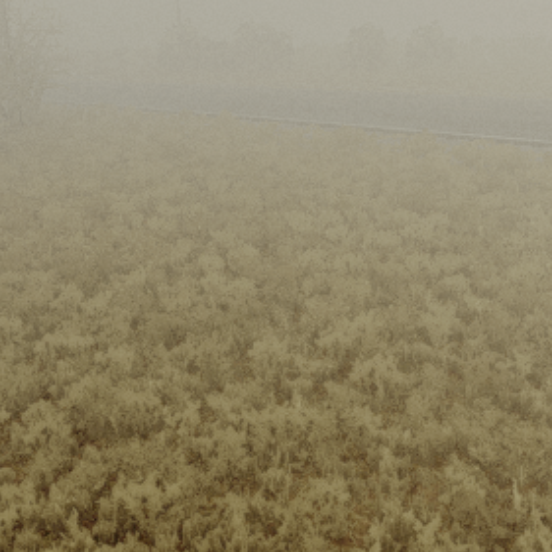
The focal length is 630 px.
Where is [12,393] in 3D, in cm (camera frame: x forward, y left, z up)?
(778, 329, -142)

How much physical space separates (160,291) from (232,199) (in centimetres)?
445

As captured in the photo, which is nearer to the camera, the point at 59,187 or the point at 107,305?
the point at 107,305

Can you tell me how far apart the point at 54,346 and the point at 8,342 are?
0.69 m

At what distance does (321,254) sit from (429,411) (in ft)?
15.4

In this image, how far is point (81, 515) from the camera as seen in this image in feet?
21.3

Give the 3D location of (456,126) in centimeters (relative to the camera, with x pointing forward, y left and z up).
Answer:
(2106, -590, 507)

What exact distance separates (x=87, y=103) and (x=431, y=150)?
20034mm

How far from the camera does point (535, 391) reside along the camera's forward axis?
7.95 metres

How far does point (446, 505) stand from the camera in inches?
267

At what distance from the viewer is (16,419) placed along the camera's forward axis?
317 inches

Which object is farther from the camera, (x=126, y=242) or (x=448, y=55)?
(x=448, y=55)

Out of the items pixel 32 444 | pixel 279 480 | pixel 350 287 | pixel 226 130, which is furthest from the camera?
pixel 226 130

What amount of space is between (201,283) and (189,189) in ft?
19.7

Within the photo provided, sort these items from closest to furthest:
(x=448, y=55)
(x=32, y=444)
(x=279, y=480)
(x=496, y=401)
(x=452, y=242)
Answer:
1. (x=279, y=480)
2. (x=32, y=444)
3. (x=496, y=401)
4. (x=452, y=242)
5. (x=448, y=55)

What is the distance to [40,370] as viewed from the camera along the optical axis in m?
9.05

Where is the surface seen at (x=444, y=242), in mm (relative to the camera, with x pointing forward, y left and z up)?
(12020, -3056, 707)

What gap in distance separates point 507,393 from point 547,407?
1.38 feet

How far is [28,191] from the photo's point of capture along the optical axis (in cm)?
1622

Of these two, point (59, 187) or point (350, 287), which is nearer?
point (350, 287)

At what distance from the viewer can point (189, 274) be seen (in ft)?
38.0

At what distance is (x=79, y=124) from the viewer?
24986 mm
